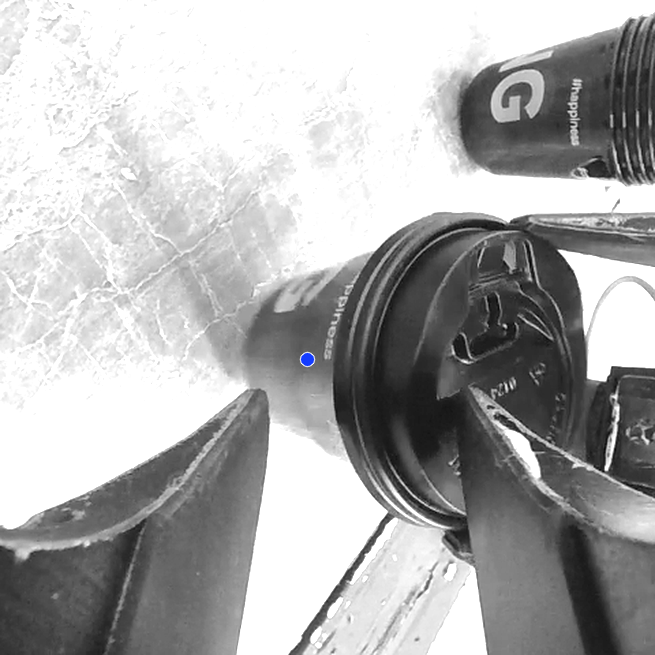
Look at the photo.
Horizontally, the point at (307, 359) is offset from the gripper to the left.
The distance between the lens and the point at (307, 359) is 6 inches.
